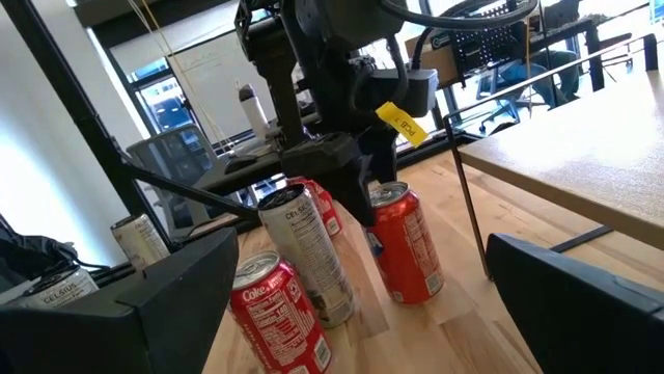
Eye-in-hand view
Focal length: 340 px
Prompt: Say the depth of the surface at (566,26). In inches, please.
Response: Close to 98 in.

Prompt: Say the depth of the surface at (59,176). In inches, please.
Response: Close to 110 in.

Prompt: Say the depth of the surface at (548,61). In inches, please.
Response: Close to 113 in.

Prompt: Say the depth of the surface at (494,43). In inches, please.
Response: Close to 91 in.

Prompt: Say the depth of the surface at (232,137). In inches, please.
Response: Close to 136 in.

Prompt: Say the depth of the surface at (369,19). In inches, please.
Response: Close to 9 in.

